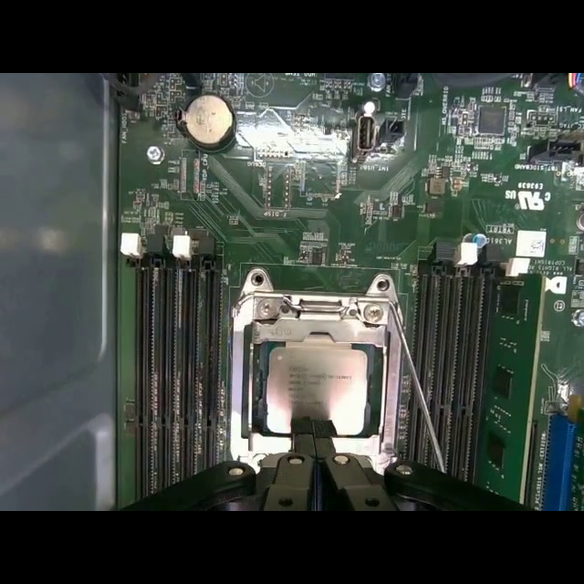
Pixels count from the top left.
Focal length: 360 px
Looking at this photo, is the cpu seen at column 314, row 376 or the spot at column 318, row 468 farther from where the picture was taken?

It would be the cpu seen at column 314, row 376.

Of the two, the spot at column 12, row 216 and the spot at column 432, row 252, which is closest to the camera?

The spot at column 12, row 216.

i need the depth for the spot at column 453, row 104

The camera is 15.9 centimetres from the spot at column 453, row 104.

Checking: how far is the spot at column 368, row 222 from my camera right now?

16.2 centimetres, roughly.

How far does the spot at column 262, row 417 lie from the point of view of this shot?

It's about 16.2 centimetres away.

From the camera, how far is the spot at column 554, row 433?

I'd say 16.8 centimetres.

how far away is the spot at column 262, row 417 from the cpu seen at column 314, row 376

3.0 centimetres or so.

